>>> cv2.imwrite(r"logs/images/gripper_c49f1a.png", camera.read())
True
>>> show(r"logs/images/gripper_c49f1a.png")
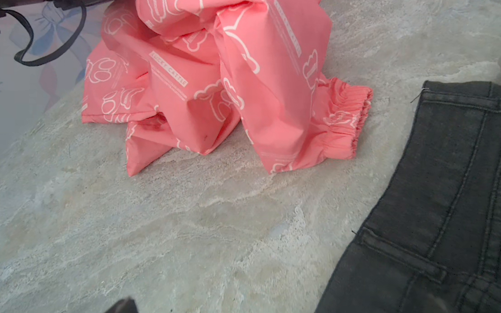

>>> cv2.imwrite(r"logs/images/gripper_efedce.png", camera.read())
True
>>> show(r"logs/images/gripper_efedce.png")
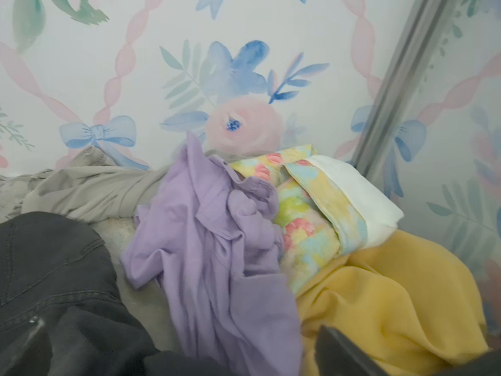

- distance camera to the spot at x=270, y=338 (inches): 10.8
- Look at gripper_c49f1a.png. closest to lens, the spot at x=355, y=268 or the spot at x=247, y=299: spot at x=355, y=268
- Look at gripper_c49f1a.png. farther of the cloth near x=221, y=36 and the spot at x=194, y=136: spot at x=194, y=136
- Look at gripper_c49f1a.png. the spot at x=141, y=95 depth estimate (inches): 14.5
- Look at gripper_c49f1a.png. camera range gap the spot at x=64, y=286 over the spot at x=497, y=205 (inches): 5.7
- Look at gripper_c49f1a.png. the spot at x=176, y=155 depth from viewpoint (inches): 14.6
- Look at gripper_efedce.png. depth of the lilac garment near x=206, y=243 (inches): 12.7
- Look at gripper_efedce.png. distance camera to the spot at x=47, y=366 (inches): 3.2
